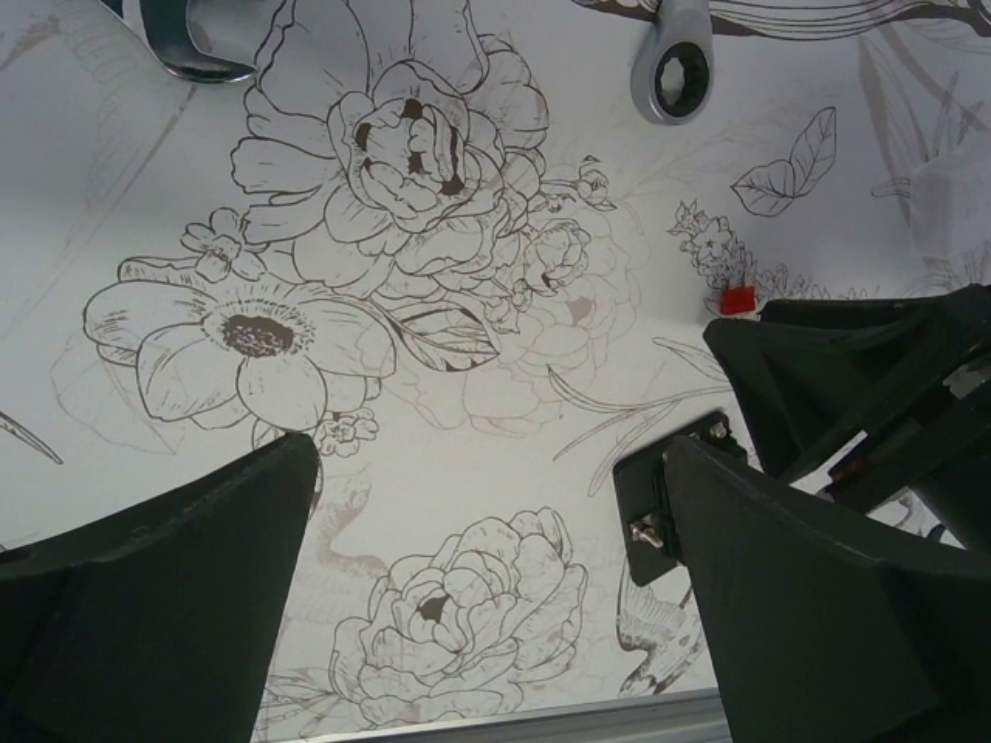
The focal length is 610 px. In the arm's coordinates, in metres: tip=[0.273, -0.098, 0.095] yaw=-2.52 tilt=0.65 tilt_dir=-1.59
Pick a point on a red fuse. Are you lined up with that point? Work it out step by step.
Red fuse: pixel (737, 301)
Going straight down, the gripper lands at: (377, 341)
Error right in the image ≈ 0.176 m
Error up in the image ≈ -0.002 m
Image right, in the arm's axes = (cos(yaw), sin(yaw)) = (cos(-2.52), sin(-2.52)) = (-0.813, -0.582)
Image up, in the arm's axes = (-sin(yaw), cos(yaw)) = (0.582, -0.813)
Move = error right × image right + error up × image up = 0.176 × (-0.813, -0.582) + (-0.002) × (0.582, -0.813) = (-0.144, -0.101) m
Goal = tip + move = (0.273, -0.098) + (-0.144, -0.101) = (0.129, -0.199) m
Length of the move = √((-0.144)² + (-0.101)²) = 0.176 m
Lined up (within 0.02 m)? 0.176 ≥ 0.02, so no
